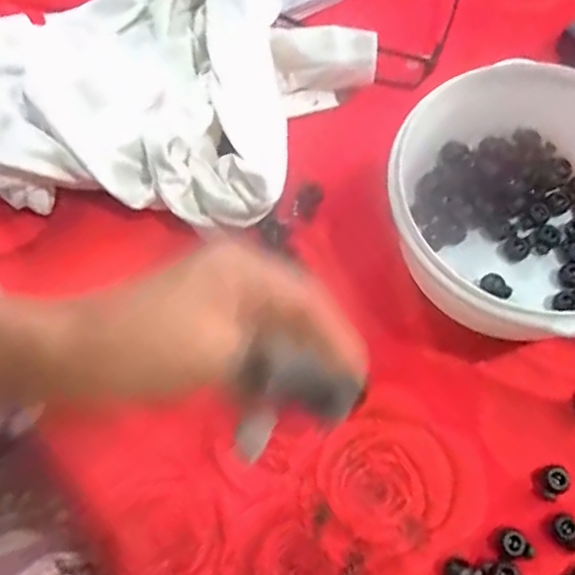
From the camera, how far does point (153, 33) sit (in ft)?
1.419

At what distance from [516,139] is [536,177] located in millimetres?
30

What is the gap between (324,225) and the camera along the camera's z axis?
0.397 m

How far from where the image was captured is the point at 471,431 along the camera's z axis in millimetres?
348

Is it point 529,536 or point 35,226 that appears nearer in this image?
point 529,536

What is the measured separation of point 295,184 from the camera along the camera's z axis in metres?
0.401

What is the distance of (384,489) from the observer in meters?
0.341

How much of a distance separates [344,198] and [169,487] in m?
0.205

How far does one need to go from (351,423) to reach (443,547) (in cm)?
8.2

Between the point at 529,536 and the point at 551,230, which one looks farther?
the point at 551,230

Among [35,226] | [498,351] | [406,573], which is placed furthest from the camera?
[35,226]

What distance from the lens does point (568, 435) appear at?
341 millimetres

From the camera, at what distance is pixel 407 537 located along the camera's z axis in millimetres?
329

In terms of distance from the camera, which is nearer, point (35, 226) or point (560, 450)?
point (560, 450)

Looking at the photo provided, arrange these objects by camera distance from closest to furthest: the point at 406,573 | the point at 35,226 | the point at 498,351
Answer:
the point at 406,573 → the point at 498,351 → the point at 35,226

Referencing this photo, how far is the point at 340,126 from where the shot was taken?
41.9 centimetres

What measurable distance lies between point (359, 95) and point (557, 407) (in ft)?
0.815

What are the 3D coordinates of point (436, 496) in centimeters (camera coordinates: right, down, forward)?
(8.4, 11.6, 33.7)

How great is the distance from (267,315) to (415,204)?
180 mm

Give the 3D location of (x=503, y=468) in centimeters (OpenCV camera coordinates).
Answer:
(12.4, 10.3, 33.9)

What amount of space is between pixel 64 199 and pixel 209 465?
0.197 metres

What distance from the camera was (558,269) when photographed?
36.8 centimetres

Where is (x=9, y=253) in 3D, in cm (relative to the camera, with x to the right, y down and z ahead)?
(-17.1, -2.2, 39.7)
